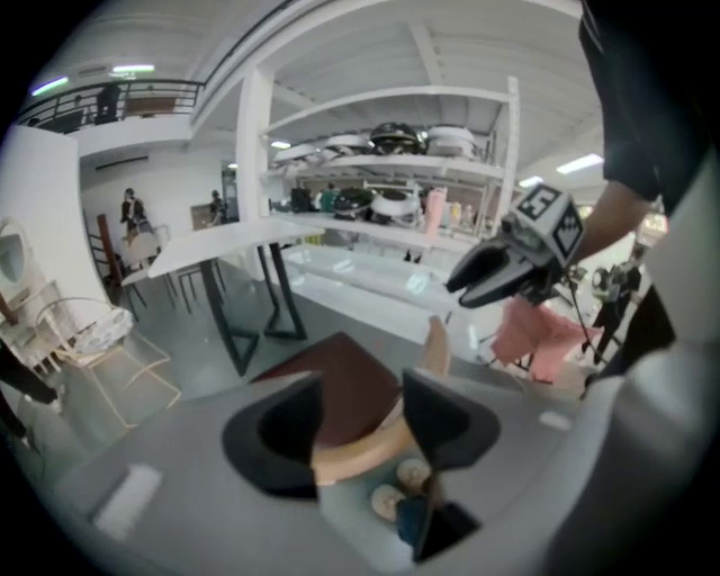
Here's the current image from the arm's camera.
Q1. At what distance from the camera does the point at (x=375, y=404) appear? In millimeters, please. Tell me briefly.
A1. Approximately 409 mm.

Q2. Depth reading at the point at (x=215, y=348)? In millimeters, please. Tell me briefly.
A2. 931 mm or so.

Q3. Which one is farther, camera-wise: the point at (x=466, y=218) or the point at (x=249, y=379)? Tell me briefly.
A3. The point at (x=466, y=218).

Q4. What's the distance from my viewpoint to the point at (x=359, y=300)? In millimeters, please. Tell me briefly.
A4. Around 1714 mm.

